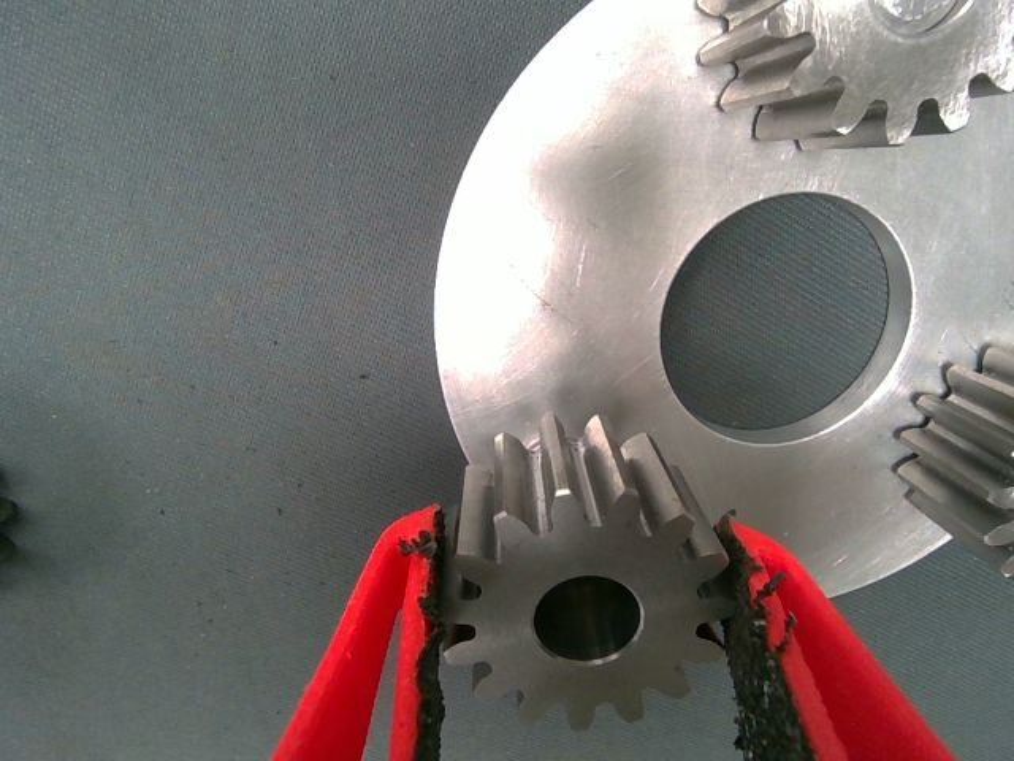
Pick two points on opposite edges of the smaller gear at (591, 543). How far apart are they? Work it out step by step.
Physical span ≈ 4.6 cm
Edge pixels: (583, 727), (597, 418)
Span in the image = √((597 − 583)² + (727 − 418)²) = 309 px
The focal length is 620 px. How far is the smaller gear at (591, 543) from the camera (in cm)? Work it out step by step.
Distance from the camera = focal length × physical span ÷ span in the image = 620 × 4.6 ÷ 309 = 9.2 cm
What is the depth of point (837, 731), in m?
0.063
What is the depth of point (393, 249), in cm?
11.8
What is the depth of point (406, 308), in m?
0.122
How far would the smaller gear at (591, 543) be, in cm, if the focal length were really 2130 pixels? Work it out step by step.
Distance from the camera = focal length × physical span ÷ span in the image = 2130 × 4.6 ÷ 309 = 31.7 cm
